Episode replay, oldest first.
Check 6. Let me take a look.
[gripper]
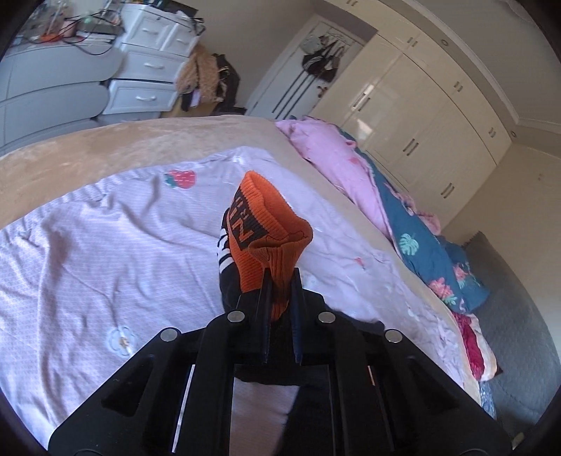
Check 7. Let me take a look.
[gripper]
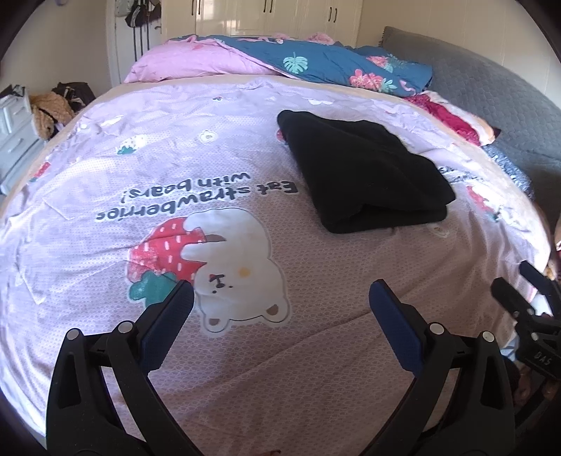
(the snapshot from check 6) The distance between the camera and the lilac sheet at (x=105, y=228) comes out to 21.1 cm.
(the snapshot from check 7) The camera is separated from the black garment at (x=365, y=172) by 22.4 cm.
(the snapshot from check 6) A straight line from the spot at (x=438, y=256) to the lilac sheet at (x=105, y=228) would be 130.1 cm long.
